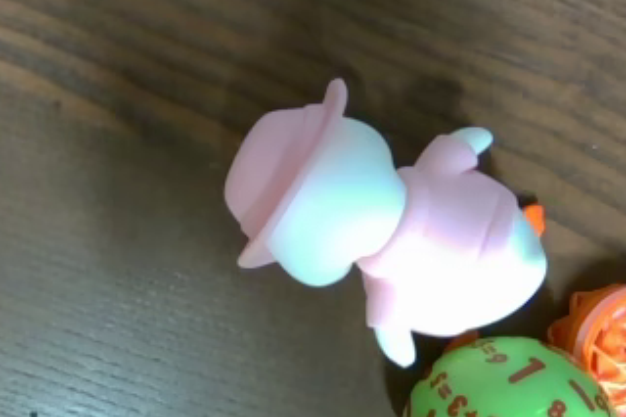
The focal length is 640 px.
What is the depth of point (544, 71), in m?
0.238
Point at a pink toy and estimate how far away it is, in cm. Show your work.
Location: (333, 212)
Opposite edges: (253, 129), (526, 299)
Apparent size = sqrt((526 - 253)^2 + (299 - 129)^2) = 322 px
True size ≈ 9.7 cm
Depth = focal length * true size / apparent size = 640 * 9.7 / 322 = 19.3 cm
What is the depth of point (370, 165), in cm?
18.5
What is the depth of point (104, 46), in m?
0.222
